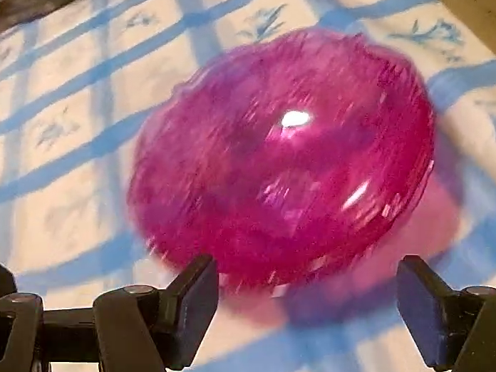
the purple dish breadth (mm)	185
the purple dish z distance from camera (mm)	356
